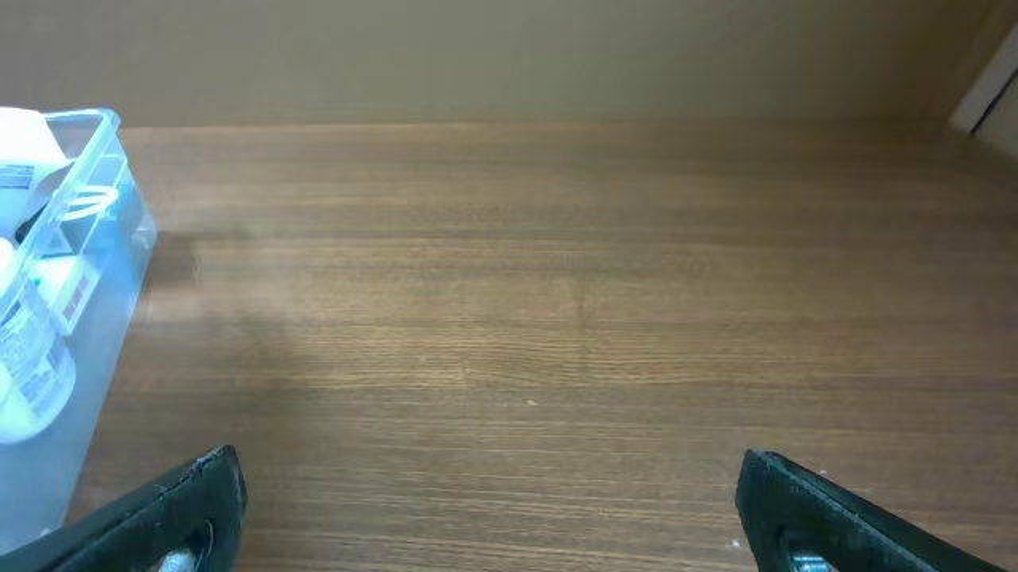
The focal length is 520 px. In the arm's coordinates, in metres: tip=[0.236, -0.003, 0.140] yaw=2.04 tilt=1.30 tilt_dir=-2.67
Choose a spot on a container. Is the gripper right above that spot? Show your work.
Container: at (72, 275)
Going straight down, the gripper lands: below the picture
Gap right in the picture ≈ -0.250 m
Gap up in the picture ≈ 0.176 m
Picture right, in the arm's axes = (cos(yaw), sin(yaw)) = (cos(2.04), sin(2.04)) = (-0.452, 0.892)
Picture up, in the arm's axes = (-sin(yaw), cos(yaw)) = (-0.892, -0.452)
Move = gap right × picture right + gap up × picture up = -0.250 × (-0.452, 0.892) + 0.176 × (-0.892, -0.452) = (-0.044, -0.303) m
Target = tip + move = (0.236, -0.003) + (-0.044, -0.303) = (0.192, -0.306) m
Distance to move = √((-0.044)² + (-0.303)²) = 0.306 m
Lined up (within 0.02 m)? 0.306 ≥ 0.02, so no
